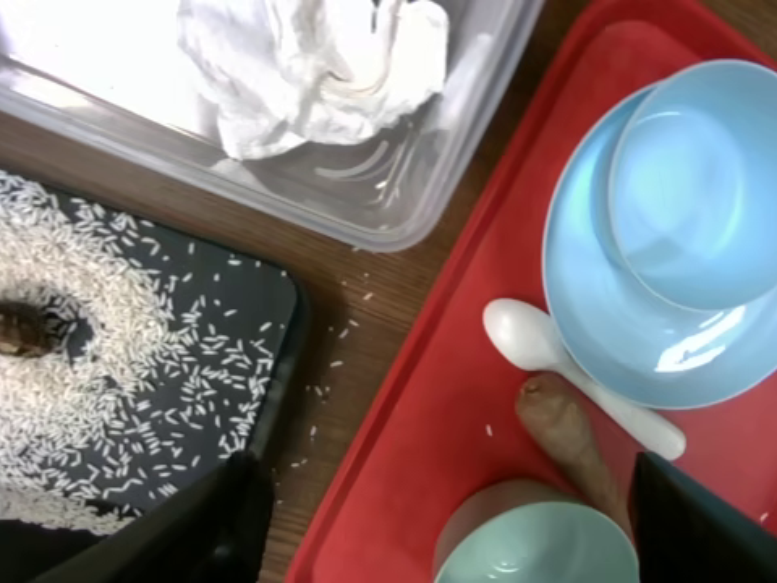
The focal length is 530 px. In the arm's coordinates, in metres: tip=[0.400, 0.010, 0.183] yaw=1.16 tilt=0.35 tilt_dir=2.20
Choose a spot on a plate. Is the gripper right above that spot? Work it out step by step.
Plate: pixel (679, 357)
Spot straight below the gripper: (382, 300)
Error right in the image: about 0.177 m
Error up in the image: about -0.036 m
Image right, in the arm's axes = (cos(yaw), sin(yaw)) = (cos(1.16), sin(1.16)) = (0.399, 0.917)
Image up, in the arm's axes = (-sin(yaw), cos(yaw)) = (-0.917, 0.399)
Move = error right * image right + error up * image up = 0.177 * (0.399, 0.917) + (-0.036) * (-0.917, 0.399) = (0.104, 0.148) m
Target = tip + move = (0.400, 0.010) + (0.104, 0.148) = (0.504, 0.158) m
Distance to move = sqrt(0.104^2 + 0.148^2) = 0.181 m
Lined up (within 0.02 m)? 0.181 >= 0.02, so no
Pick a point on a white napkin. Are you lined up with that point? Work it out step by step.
White napkin: pixel (314, 67)
Spot straight below the gripper: (382, 300)
Error right in the image: about -0.030 m
Error up in the image: about 0.109 m
Image right, in the arm's axes = (cos(yaw), sin(yaw)) = (cos(1.16), sin(1.16)) = (0.399, 0.917)
Image up, in the arm's axes = (-sin(yaw), cos(yaw)) = (-0.917, 0.399)
Move = error right * image right + error up * image up = -0.030 * (0.399, 0.917) + 0.109 * (-0.917, 0.399) = (-0.112, 0.016) m
Target = tip + move = (0.400, 0.010) + (-0.112, 0.016) = (0.288, 0.026) m
Distance to move = sqrt((-0.112)^2 + 0.016^2) = 0.113 m
Lined up (within 0.02 m)? 0.113 >= 0.02, so no
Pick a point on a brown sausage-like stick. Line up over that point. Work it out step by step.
Brown sausage-like stick: pixel (549, 410)
Spot straight below the gripper: (382, 300)
Error right in the image: about 0.086 m
Error up in the image: about -0.055 m
Image right, in the arm's axes = (cos(yaw), sin(yaw)) = (cos(1.16), sin(1.16)) = (0.399, 0.917)
Image up, in the arm's axes = (-sin(yaw), cos(yaw)) = (-0.917, 0.399)
Move = error right * image right + error up * image up = 0.086 * (0.399, 0.917) + (-0.055) * (-0.917, 0.399) = (0.085, 0.057) m
Target = tip + move = (0.400, 0.010) + (0.085, 0.057) = (0.485, 0.067) m
Distance to move = sqrt(0.085^2 + 0.057^2) = 0.102 m
Already lined up (within 0.02 m)? 0.102 >= 0.02, so no
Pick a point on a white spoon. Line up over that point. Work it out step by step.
White spoon: pixel (520, 324)
Spot straight below the gripper: (382, 300)
Error right in the image: about 0.075 m
Error up in the image: about -0.013 m
Image right, in the arm's axes = (cos(yaw), sin(yaw)) = (cos(1.16), sin(1.16)) = (0.399, 0.917)
Image up, in the arm's axes = (-sin(yaw), cos(yaw)) = (-0.917, 0.399)
Move = error right * image right + error up * image up = 0.075 * (0.399, 0.917) + (-0.013) * (-0.917, 0.399) = (0.042, 0.064) m
Target = tip + move = (0.400, 0.010) + (0.042, 0.064) = (0.442, 0.074) m
Distance to move = sqrt(0.042^2 + 0.064^2) = 0.077 m
Already lined up (within 0.02 m)? 0.077 >= 0.02, so no
